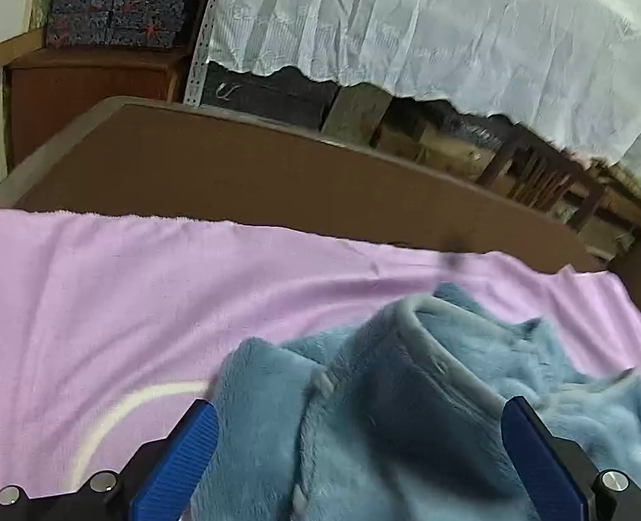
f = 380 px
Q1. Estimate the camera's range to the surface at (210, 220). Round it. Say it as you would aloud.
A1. thirty-one centimetres

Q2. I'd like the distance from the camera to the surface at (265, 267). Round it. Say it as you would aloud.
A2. twenty-seven centimetres

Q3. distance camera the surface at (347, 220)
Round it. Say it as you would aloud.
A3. thirty-seven centimetres

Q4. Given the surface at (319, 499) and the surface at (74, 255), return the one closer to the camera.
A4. the surface at (319, 499)

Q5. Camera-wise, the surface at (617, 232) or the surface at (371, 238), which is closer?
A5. the surface at (371, 238)

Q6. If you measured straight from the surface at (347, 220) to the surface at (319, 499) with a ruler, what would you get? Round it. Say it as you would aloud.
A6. twenty-eight centimetres

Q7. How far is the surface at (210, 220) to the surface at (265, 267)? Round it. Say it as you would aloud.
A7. seven centimetres

